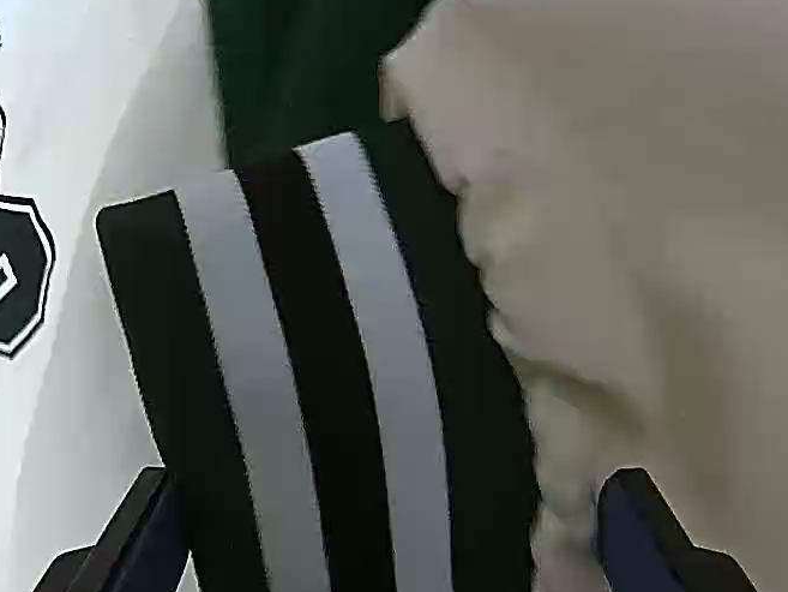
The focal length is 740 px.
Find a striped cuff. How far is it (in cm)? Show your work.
Location: (334, 402)
Edges: (166, 461), (504, 357)
Size in pixels = √((504 - 166)² + (461 - 357)²) = 354 px
Actual size ≈ 5.6 cm
Depth = focal length × actual size / size in pixels = 740 × 5.6 / 354 = 11.7 cm
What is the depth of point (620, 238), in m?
0.11
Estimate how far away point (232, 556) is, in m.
0.11
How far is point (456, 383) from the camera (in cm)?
11.4
